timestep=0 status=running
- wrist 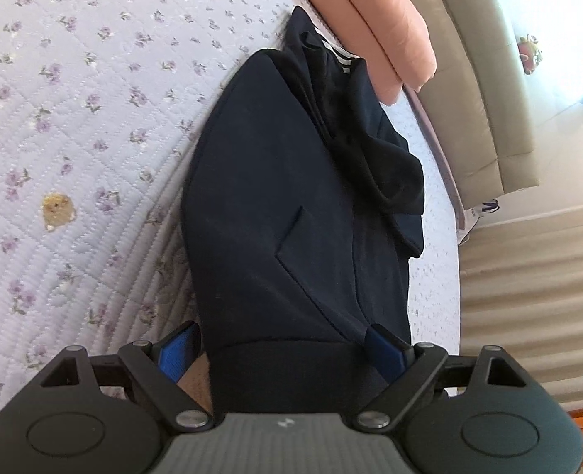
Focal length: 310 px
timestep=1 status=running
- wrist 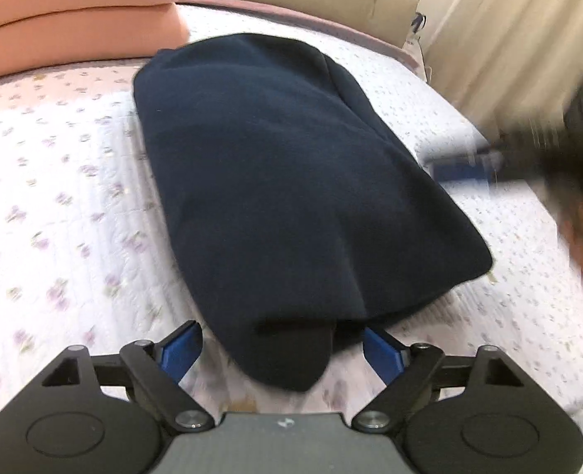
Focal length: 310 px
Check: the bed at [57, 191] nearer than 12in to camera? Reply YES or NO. YES
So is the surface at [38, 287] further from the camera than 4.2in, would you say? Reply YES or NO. YES
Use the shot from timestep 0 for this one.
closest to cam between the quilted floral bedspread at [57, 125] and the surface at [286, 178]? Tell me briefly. Closer: the quilted floral bedspread at [57, 125]
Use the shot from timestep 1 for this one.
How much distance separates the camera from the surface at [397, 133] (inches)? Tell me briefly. Maybe 20.3in.
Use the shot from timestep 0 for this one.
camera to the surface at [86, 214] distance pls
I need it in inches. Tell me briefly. The camera is 6.3in from the surface at [86, 214].
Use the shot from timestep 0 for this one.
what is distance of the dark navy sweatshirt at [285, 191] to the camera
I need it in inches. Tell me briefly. The depth is 12.2in.
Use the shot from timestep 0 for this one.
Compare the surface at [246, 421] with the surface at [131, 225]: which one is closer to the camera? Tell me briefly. The surface at [246, 421] is closer.
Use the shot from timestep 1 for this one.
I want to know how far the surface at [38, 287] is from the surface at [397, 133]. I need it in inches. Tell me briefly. Around 21.7in.
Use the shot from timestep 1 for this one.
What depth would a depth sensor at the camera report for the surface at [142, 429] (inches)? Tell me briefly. The depth is 2.0in.
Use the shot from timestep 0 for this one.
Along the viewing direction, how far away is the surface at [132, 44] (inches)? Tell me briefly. It's roughly 7.8in from the lens.
